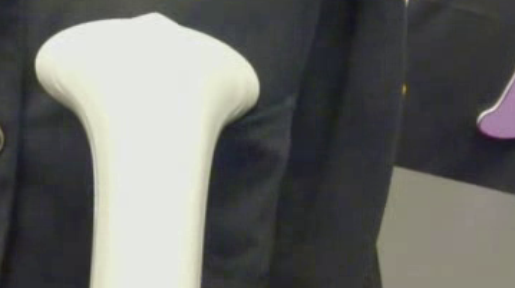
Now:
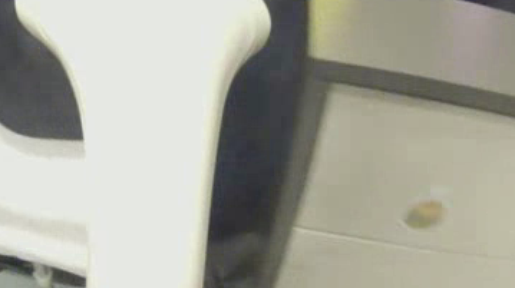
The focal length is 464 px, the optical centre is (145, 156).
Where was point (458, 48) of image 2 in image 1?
out of view
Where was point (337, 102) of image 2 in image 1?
out of view
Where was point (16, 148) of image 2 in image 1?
out of view
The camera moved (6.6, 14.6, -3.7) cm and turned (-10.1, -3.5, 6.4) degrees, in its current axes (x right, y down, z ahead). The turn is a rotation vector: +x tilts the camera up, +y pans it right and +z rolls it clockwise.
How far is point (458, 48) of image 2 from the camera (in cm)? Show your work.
Match in image 1: out of view, so can't triangulate
Estimated depth ≈ 28.6 cm
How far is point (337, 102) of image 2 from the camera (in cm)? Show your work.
Match in image 1: out of view, so can't triangulate
Estimated depth ≈ 28.9 cm
